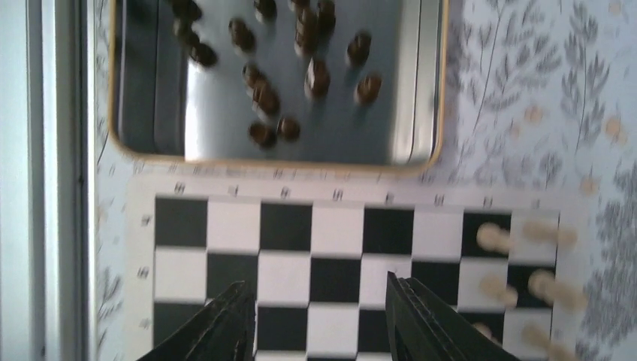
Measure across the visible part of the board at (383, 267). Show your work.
Actual span ≈ 34.0 cm
Edge pixels: (126, 267), (587, 267)
Apparent span = 587 - 126 = 461 px
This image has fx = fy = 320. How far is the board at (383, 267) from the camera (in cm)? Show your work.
Depth = focal length * actual span / apparent span = 320 * 34.0 / 461 = 23.6 cm
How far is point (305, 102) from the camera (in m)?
0.23
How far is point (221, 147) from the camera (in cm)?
22.5
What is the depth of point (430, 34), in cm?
23.0
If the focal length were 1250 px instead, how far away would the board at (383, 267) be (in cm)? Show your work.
Depth = focal length * actual span / apparent span = 1250 * 34.0 / 461 = 92.2 cm
